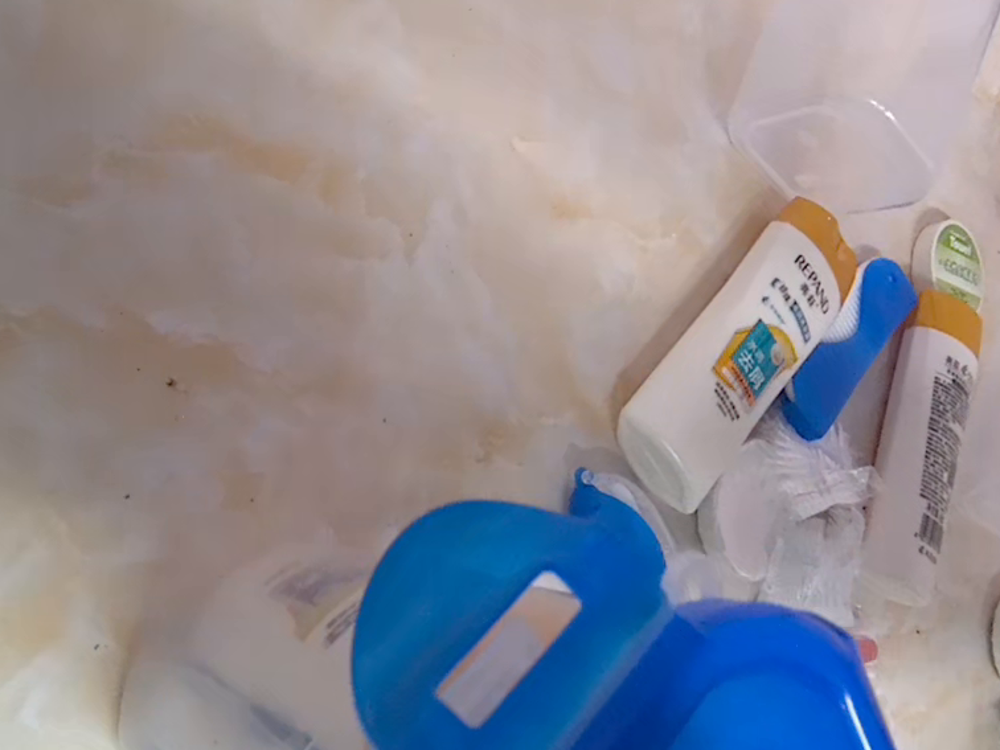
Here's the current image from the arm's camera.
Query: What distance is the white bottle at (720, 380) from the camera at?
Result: About 0.284m.
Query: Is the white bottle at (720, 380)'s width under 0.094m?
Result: Yes.
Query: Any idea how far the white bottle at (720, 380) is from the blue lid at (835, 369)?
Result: About 0.078m.
